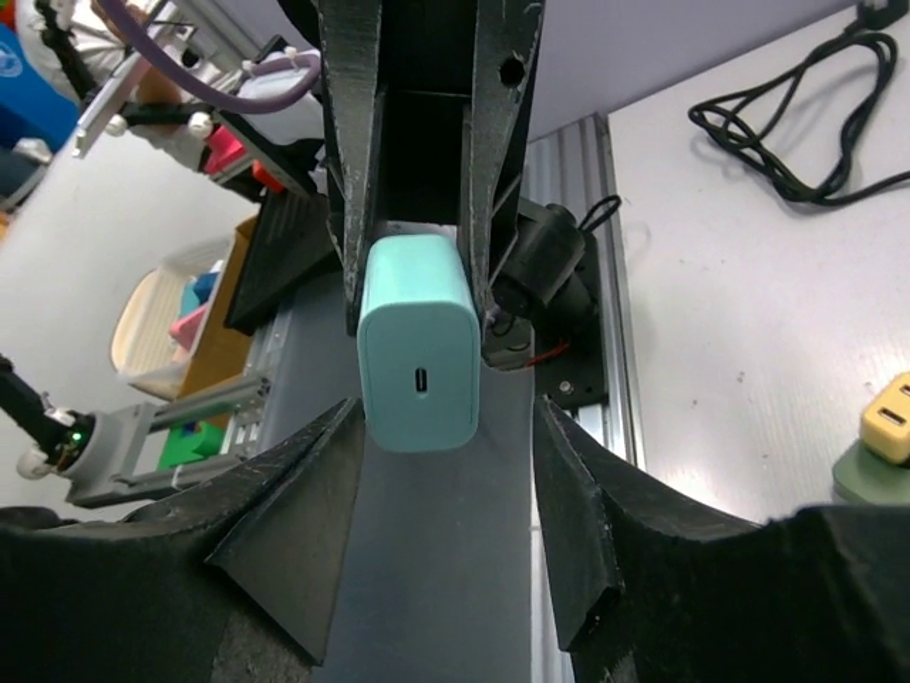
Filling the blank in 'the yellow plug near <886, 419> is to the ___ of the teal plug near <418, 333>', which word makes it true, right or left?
Right
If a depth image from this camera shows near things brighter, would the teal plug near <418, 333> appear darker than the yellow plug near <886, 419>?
No
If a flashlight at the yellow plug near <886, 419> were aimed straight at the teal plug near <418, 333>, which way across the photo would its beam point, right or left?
Left
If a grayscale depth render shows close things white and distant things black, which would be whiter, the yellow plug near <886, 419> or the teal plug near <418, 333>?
The teal plug
